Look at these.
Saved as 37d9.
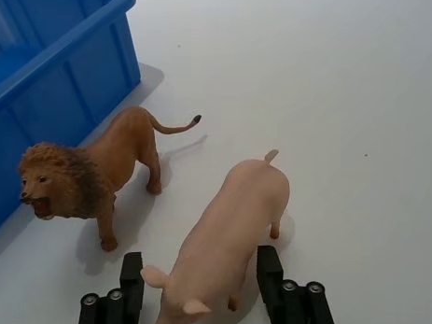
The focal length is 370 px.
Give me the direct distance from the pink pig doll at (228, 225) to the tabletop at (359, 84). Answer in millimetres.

Roughly 176 millimeters

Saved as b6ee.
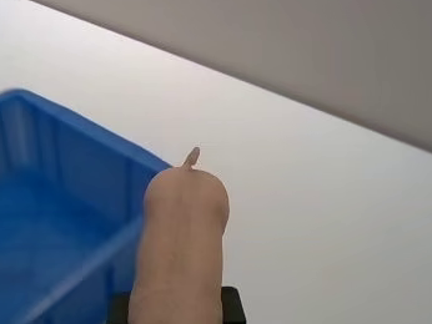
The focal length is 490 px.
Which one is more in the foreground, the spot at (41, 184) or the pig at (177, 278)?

The pig at (177, 278)

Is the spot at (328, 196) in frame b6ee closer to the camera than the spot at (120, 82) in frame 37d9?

No

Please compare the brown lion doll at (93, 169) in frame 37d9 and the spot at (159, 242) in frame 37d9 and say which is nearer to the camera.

The brown lion doll at (93, 169) in frame 37d9

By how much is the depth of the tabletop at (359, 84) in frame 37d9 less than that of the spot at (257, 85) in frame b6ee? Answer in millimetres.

298 millimeters

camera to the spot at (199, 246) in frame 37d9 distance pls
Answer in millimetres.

Roughly 151 millimeters

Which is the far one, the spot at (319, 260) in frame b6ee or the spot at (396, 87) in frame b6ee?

The spot at (396, 87) in frame b6ee

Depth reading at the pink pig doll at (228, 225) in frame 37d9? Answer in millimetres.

Roughly 157 millimeters

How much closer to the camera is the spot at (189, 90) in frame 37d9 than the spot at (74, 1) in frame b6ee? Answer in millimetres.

370 millimeters

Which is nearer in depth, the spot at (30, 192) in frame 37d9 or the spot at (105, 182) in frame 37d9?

The spot at (30, 192) in frame 37d9

